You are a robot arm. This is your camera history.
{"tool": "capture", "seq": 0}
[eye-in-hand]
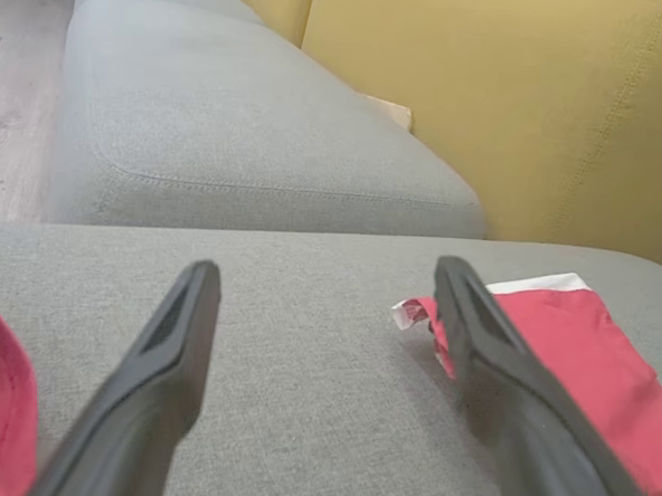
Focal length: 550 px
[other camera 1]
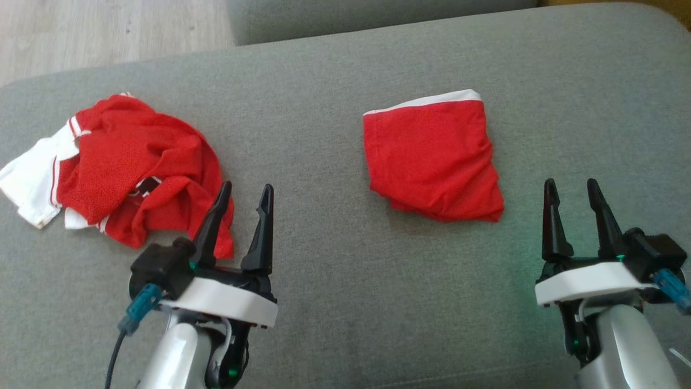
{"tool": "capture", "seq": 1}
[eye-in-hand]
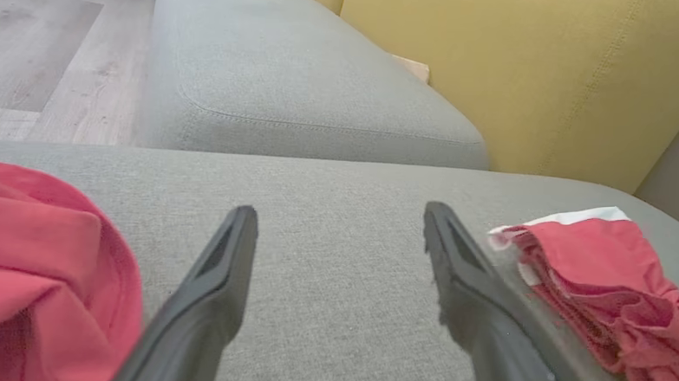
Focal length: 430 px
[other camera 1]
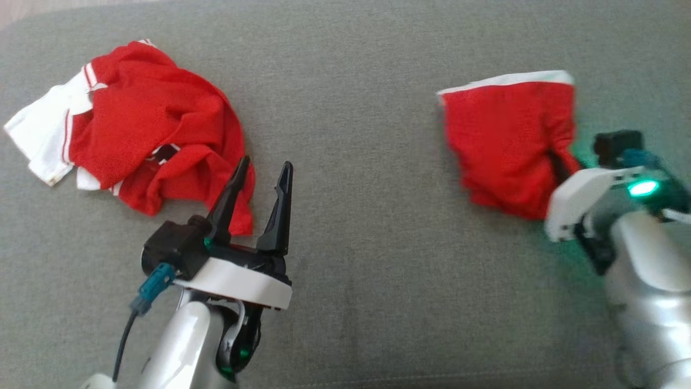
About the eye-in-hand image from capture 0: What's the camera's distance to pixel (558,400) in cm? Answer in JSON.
{"answer_cm": 7.4}
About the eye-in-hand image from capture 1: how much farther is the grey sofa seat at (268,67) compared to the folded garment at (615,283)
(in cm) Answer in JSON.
{"answer_cm": 39.1}
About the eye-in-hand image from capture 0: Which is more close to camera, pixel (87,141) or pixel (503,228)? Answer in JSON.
{"answer": "pixel (87,141)"}
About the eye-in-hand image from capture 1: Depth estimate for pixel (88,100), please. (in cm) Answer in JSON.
{"answer_cm": 114.8}
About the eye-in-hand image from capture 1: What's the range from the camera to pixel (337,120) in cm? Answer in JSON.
{"answer_cm": 62.6}
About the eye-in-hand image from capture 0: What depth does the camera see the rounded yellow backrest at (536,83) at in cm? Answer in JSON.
{"answer_cm": 78.8}
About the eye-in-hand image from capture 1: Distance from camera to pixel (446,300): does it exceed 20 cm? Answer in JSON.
{"answer": false}
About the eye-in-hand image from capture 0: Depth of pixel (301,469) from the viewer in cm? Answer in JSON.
{"answer_cm": 24.1}
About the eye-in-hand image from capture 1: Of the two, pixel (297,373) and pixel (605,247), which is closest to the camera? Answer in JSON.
{"answer": "pixel (297,373)"}
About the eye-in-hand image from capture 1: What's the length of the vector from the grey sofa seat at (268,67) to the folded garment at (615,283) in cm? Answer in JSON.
{"answer_cm": 54.5}
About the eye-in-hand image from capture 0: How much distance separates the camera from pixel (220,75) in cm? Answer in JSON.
{"answer_cm": 84.9}
